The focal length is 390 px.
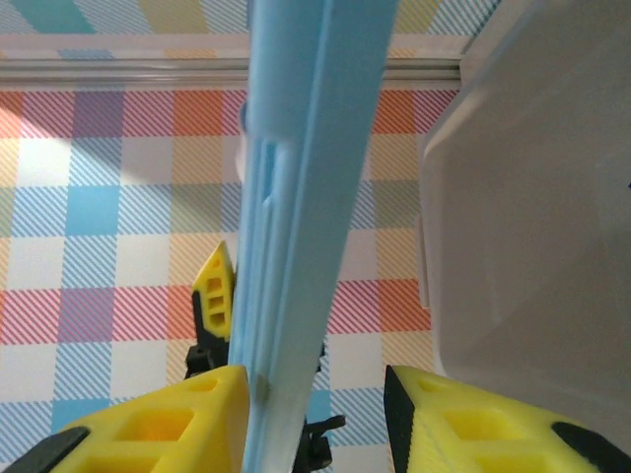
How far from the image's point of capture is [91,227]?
64.7cm

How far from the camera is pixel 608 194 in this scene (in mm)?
367

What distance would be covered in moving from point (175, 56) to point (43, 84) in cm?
24.6

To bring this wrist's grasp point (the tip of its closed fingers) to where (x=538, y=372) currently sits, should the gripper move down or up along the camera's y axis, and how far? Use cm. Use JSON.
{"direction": "down", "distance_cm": 8.6}

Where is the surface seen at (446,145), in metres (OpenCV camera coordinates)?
(0.124, -0.085, 0.355)

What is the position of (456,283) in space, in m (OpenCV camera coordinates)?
(0.137, 0.043, 0.363)

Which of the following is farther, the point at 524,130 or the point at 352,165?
the point at 524,130

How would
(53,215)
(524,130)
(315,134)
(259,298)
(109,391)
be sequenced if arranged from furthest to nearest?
(53,215), (109,391), (524,130), (259,298), (315,134)

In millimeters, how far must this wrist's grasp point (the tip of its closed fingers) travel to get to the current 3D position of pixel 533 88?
267

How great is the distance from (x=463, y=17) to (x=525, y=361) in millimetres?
511

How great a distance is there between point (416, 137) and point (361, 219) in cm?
18.5

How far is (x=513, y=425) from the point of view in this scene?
0.063 m

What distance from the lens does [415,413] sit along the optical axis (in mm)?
67

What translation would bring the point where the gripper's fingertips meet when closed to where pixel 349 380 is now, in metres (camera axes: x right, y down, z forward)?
(0.061, 0.195, 0.528)

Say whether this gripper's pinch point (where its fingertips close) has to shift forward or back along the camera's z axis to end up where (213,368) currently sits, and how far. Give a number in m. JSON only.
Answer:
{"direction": "forward", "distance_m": 0.163}

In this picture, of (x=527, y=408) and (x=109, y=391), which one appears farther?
(x=109, y=391)

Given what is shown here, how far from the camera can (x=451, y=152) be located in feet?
1.183

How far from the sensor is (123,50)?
0.646 metres

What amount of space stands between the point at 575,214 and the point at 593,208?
0.019 m

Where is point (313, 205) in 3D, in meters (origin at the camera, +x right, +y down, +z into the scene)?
(0.000, -0.006, 0.067)

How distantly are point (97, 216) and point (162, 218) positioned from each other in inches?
4.30

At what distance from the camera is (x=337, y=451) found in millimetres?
602

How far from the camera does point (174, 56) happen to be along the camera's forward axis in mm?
664

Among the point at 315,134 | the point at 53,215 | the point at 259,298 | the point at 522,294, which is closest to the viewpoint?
the point at 315,134

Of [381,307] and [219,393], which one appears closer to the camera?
[219,393]

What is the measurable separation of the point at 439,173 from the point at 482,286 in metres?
0.114

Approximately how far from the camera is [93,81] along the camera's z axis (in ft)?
2.243
